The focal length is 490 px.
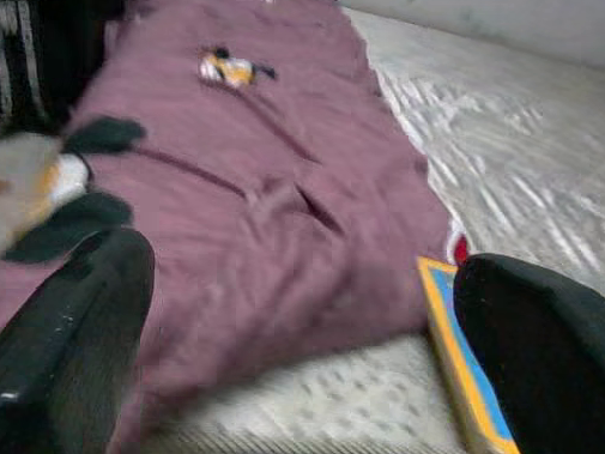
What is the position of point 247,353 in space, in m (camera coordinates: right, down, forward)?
(-0.031, 0.071, 0.269)

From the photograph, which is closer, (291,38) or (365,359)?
(365,359)

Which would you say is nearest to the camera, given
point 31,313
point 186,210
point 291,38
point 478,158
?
point 31,313

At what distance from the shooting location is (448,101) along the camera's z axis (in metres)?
0.92

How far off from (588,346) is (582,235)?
2.073 feet

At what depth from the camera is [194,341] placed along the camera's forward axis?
0.24m

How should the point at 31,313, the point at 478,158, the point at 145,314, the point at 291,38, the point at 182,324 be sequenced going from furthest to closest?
1. the point at 291,38
2. the point at 478,158
3. the point at 182,324
4. the point at 145,314
5. the point at 31,313

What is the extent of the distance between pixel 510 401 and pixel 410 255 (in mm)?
330

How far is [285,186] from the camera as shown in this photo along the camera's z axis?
0.35 m

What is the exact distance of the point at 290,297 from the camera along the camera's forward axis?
28.4 centimetres

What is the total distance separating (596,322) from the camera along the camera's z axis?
69mm

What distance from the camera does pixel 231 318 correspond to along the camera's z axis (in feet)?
0.84

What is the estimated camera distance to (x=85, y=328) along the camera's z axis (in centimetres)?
6.6

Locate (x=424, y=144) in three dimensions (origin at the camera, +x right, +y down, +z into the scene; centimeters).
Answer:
(17.9, -12.2, 72.5)

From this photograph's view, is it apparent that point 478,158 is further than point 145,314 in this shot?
Yes

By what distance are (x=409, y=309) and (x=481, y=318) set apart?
285mm

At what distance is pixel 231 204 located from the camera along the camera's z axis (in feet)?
1.38

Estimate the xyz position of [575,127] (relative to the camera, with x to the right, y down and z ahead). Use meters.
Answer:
(0.538, -0.196, 0.983)

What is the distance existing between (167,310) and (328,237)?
11.4cm

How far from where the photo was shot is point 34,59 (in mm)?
1036

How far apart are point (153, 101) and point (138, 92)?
0.096 feet

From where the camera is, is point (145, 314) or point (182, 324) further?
point (182, 324)

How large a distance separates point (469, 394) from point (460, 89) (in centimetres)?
80.9
